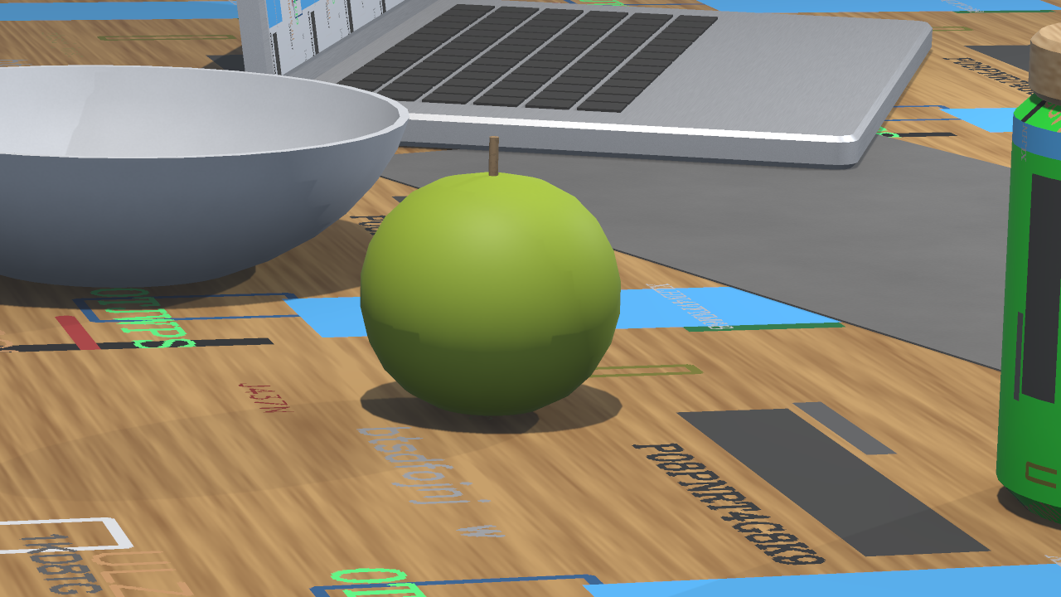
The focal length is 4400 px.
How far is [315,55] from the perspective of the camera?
1.650 m

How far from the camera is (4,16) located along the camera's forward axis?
1.883m

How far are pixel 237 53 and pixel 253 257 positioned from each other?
494 millimetres

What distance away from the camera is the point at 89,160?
1.253 metres

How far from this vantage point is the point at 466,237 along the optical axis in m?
1.126

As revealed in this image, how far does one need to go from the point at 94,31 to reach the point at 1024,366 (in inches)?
33.67

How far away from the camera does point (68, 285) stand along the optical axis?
131.2 centimetres

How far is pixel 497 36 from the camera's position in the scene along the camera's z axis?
176.5 cm

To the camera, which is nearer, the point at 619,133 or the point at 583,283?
the point at 583,283

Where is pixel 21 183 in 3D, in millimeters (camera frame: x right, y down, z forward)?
(-146, -33, 1259)

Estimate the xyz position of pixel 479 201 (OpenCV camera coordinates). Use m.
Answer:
(-0.013, -0.025, 1.133)

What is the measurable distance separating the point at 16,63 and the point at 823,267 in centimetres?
48.9

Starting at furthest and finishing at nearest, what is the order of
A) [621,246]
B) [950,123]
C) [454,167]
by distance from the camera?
[950,123] > [454,167] > [621,246]

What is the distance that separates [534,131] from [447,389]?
436mm

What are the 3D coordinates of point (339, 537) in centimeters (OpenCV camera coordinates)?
(-4.5, 5.6, 102.8)

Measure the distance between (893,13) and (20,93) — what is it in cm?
64.3

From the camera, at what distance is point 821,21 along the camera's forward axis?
72.51 inches

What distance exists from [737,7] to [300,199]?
0.710 meters

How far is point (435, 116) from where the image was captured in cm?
157.0

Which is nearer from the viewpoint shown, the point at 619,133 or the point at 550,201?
the point at 550,201

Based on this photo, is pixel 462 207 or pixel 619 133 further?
pixel 619 133

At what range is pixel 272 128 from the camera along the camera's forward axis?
4.623ft

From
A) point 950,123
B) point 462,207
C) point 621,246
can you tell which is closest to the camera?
point 462,207
